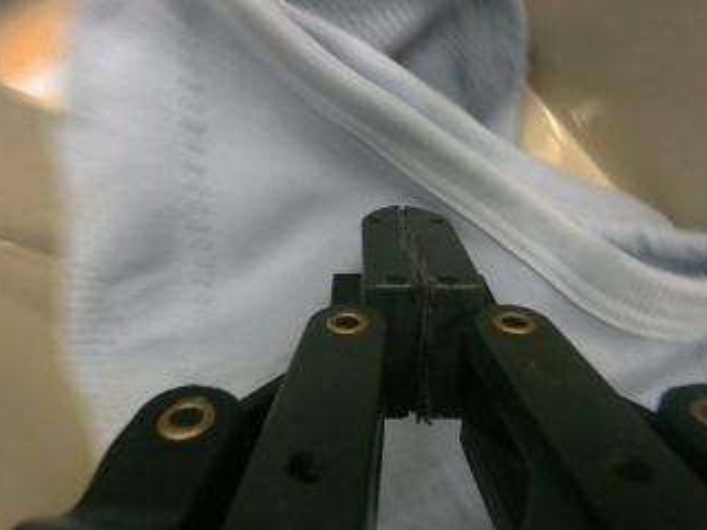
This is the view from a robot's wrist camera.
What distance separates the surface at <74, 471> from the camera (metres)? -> 0.134 metres
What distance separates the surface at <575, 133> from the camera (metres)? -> 0.144 metres
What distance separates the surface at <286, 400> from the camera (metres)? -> 0.060 metres
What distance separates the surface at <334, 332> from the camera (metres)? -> 0.075 metres
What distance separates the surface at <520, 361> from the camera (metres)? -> 0.067 metres
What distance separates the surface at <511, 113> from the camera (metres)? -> 0.149 metres
